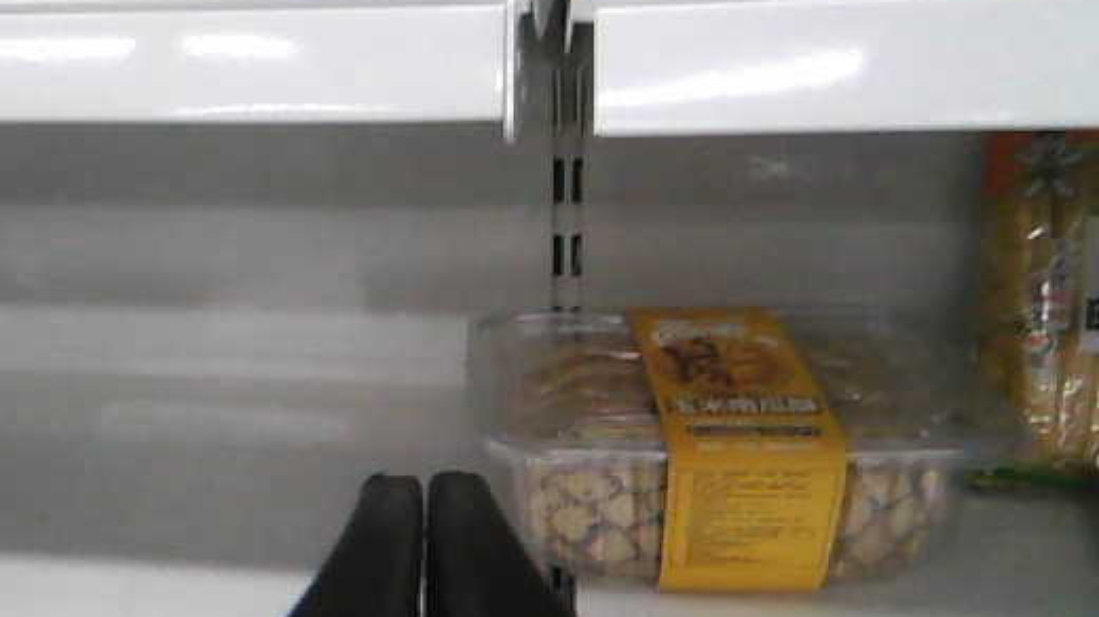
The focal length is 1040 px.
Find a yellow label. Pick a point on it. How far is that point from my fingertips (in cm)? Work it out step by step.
Where the fingertips would meet: pixel (424, 551), depth ≈ 12.0 cm
Yellow label: pixel (730, 449), depth ≈ 43.7 cm
Ahead = object depth - fingertip depth = 43.7 - 12.0 = 31.7 cm
Right of the fingertips ≈ 12.7 cm
Down from the fingertips ≈ 3.6 cm
Total distance = √(ahead² + right² + down²) = √(31.7² + 12.7² + 3.6²) = 34.3 cm
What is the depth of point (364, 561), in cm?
9.5
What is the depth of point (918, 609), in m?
0.47
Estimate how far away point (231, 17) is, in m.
0.26
